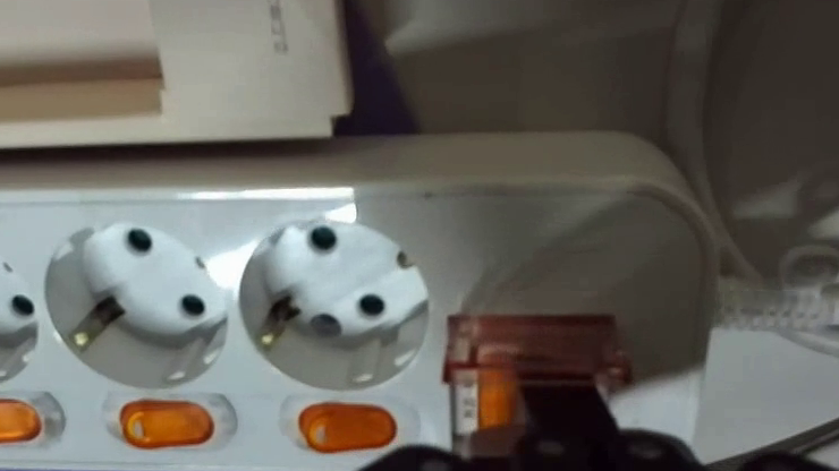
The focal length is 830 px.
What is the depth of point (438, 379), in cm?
17.8
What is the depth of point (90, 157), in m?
0.179
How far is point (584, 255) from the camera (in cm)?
16.0
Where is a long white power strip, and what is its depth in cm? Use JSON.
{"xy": [229, 282], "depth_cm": 17.0}
